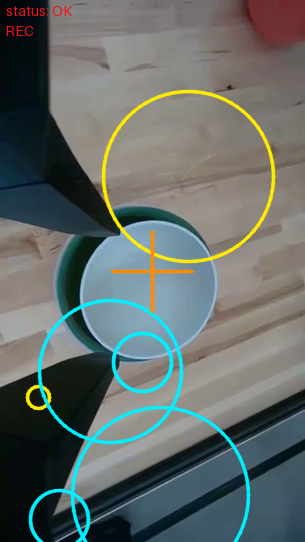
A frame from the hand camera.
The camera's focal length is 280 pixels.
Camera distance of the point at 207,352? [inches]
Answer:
17.7 in
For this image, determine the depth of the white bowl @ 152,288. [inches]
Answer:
12.4 in
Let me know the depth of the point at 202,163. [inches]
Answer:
16.4 in
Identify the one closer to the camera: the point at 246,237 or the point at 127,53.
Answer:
the point at 127,53
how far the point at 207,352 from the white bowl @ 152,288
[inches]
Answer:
7.8 in
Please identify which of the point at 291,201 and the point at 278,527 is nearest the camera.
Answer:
the point at 291,201
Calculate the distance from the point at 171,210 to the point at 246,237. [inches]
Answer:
5.4 in
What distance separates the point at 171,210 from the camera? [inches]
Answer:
16.1 in
